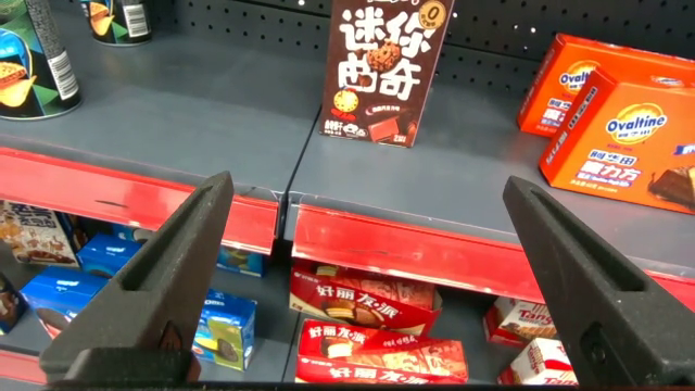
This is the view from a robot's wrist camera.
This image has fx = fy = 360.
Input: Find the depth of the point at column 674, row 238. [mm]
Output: 272
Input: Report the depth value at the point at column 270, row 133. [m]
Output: 0.308
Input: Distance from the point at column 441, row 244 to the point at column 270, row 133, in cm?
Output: 17.0
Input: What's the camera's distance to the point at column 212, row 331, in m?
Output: 0.478
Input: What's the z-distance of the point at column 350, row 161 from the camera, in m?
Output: 0.291
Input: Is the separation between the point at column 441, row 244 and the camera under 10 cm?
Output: no
